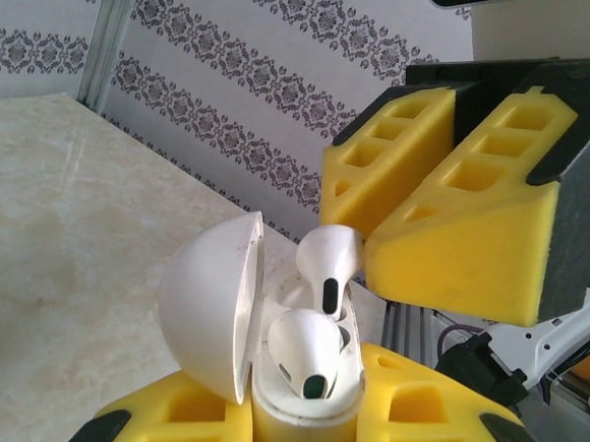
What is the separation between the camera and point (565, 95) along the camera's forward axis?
0.096 m

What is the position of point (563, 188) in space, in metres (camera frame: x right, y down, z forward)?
(0.053, -0.006, 0.078)

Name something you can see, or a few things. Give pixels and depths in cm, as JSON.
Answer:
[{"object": "white charging case", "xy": [211, 301], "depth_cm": 6.4}]

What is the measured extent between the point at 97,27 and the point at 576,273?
0.860m

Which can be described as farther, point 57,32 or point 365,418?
point 57,32

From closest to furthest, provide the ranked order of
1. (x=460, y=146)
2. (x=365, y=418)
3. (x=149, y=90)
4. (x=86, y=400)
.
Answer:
(x=365, y=418), (x=460, y=146), (x=86, y=400), (x=149, y=90)

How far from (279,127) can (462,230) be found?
0.680 m

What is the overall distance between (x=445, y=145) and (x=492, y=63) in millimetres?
34

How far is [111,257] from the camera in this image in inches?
18.71

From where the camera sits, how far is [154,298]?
1.500 feet

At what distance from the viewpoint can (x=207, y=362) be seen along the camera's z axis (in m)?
0.063

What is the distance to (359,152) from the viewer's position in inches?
4.69

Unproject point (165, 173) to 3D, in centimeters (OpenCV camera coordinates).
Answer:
(-22.4, -8.3, 69.5)

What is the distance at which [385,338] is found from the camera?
61.3 centimetres

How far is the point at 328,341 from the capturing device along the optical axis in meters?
0.068

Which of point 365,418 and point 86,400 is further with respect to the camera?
point 86,400

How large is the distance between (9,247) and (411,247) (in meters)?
0.464

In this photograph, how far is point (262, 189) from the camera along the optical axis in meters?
0.785
